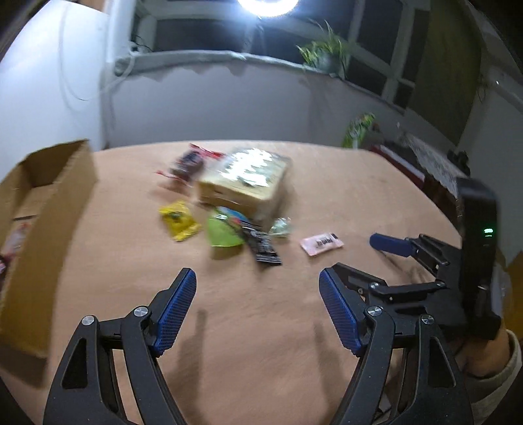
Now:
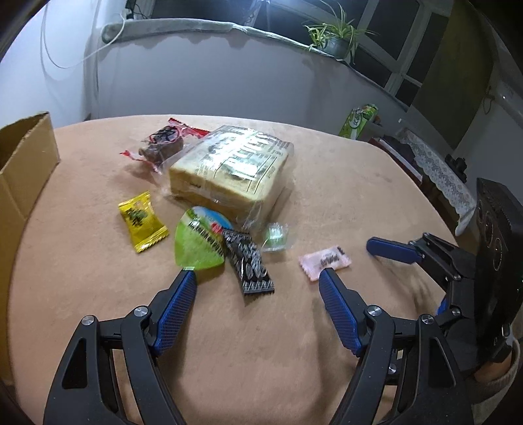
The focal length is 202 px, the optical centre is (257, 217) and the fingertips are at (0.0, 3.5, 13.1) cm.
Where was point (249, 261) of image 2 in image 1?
[261, 241]
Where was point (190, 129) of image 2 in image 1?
[208, 152]
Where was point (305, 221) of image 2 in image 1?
[304, 216]
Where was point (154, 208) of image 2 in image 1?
[188, 210]
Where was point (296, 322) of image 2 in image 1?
[300, 286]
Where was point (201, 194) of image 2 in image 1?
[223, 198]
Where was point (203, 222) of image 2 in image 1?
[226, 216]
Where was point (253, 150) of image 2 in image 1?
[259, 165]
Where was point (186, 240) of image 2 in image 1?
[216, 227]
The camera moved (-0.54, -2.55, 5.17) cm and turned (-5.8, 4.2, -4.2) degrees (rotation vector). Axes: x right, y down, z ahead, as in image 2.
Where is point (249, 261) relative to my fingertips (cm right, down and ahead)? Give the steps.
Same point in image 1: (261, 241)
Lens distortion: small
Without the rotation = (261, 241) rotated by (5.8, -4.2, 4.2) degrees = (245, 220)
Shift in y = 220 - 261 = -41 px
Pixels from centre = 220 - 217 = 3 px
Depth = (focal length × move down - pixels from centre × move ahead) / shift = (202 × (-2.55) - 3 × 5.17) / (-41) = (-515.1 - 15.51) / (-41) = -530.61 / (-41) = 12.9 cm
Right of the camera = (x - centre x) × depth / focal length = (249 - 257) × 12.9 / 202 = -0.5 cm
Down from the camera = (y - centre y) × depth / focal length = (261 - 217) × 12.9 / 202 = 2.8 cm
From the fingertips = (right, down, depth) - fingertips = (-0.5, 2.8, 12.9) - (0.0, 3.5, 13.1) = (-0.5, -0.7, -0.2) cm
Would the fingertips close on that exact spot? yes
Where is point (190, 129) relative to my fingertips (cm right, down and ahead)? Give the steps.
Same point in image 1: (208, 152)
Lens distortion: too large to triangulate
Depth ≈ 19.4 cm
Right of the camera ≈ -7.2 cm
Down from the camera ≈ -9.5 cm
From the fingertips = (right, down, depth) - fingertips = (-7.2, -9.5, 19.4) - (0.0, 3.5, 13.1) = (-7.2, -13.0, 6.3) cm
Would the fingertips close on that exact spot? no
